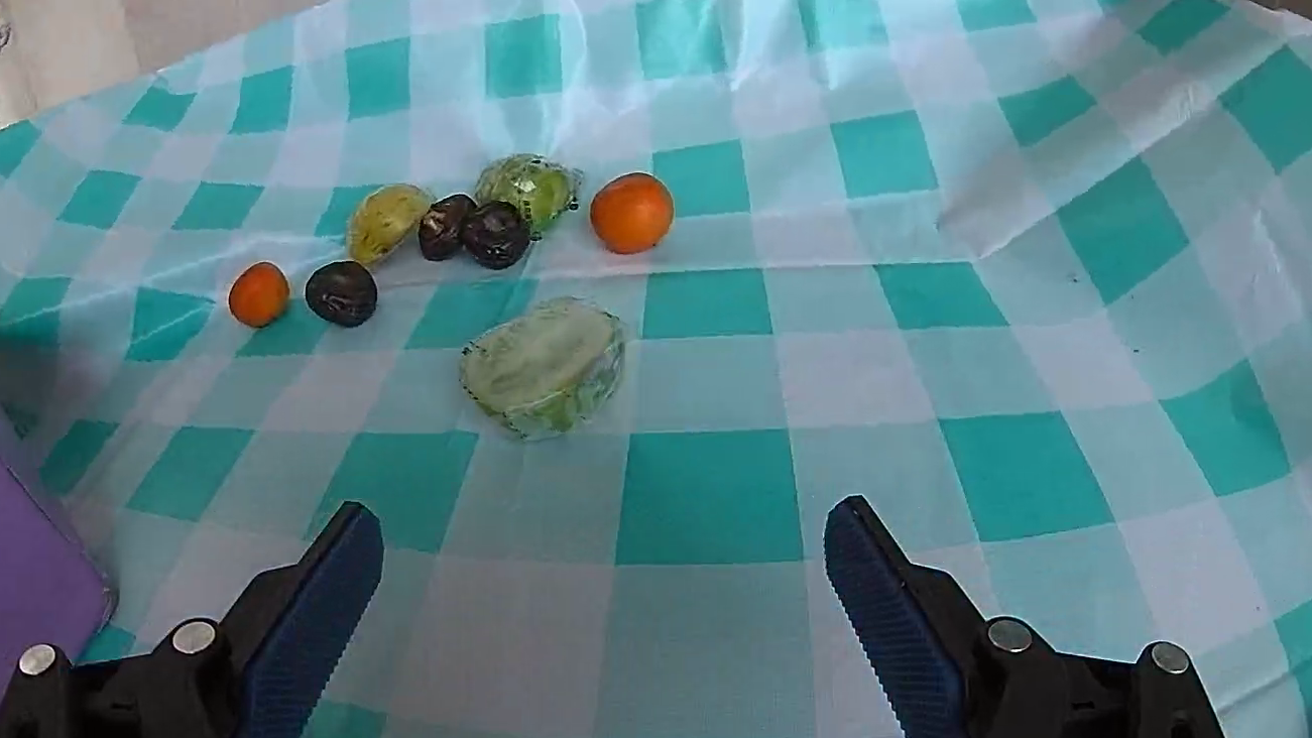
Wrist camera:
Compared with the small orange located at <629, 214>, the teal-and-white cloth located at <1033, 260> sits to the right in the photo.
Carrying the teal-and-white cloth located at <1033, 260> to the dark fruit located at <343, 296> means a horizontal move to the left in the frame.
